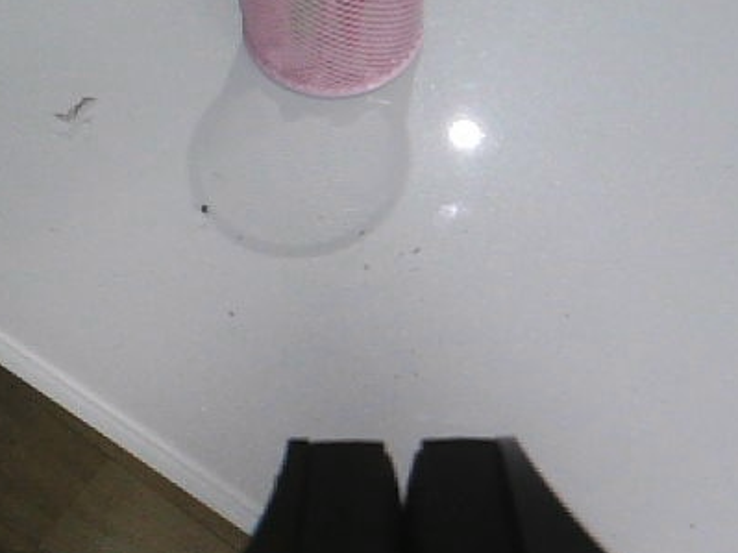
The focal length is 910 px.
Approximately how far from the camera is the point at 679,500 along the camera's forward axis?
12.84 inches

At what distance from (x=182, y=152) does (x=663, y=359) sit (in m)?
0.21

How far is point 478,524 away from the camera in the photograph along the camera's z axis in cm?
9.7

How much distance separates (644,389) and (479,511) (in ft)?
0.85

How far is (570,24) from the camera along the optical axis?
0.41 metres

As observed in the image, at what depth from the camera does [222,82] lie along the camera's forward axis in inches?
15.73

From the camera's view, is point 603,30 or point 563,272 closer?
point 563,272

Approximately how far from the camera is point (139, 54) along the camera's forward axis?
406mm

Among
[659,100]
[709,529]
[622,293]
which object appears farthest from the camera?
[659,100]

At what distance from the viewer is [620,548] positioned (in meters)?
0.32

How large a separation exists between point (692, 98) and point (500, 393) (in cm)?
16.0

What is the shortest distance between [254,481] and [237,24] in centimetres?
20.5

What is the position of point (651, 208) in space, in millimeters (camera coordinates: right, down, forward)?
(117, -28, 373)

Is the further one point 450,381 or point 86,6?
point 86,6

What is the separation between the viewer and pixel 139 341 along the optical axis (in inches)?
13.86

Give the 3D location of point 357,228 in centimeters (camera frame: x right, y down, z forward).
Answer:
(-0.5, -2.0, 37.0)

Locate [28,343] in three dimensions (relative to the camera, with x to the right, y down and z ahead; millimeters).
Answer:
(-130, 25, 352)

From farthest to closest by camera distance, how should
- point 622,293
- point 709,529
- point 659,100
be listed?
point 659,100 > point 622,293 > point 709,529

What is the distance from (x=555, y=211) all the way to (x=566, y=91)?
6.0 cm

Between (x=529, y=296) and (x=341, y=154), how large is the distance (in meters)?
0.10

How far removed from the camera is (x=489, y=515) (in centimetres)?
9.9

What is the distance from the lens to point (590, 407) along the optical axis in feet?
1.11

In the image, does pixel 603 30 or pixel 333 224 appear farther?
pixel 603 30
